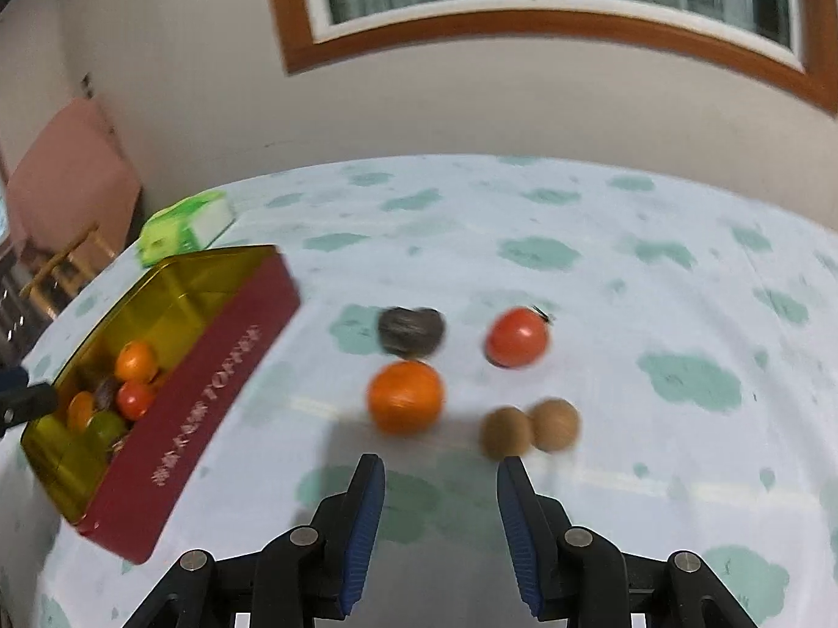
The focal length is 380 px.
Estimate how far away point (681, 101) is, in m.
0.551
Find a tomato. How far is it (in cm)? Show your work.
Position in the image: (518, 337)
Opposite edges: (486, 338), (550, 338)
Size in the image = 550 - 486 = 64 px
Physical size ~ 3.4 cm
Distance = focal length * physical size / size in the image = 380 * 3.4 / 64 = 20.2 cm
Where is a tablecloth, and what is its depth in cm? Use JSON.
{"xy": [681, 296], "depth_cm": 23.3}
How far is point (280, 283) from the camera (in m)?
0.249
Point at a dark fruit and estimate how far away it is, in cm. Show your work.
Position in the image: (411, 331)
Opposite edges: (376, 332), (444, 334)
Size in the image = sqrt((444 - 376)**2 + (334 - 332)**2) = 68 px
Physical size ~ 3.8 cm
Distance = focal length * physical size / size in the image = 380 * 3.8 / 68 = 21.2 cm
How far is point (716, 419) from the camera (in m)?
0.165
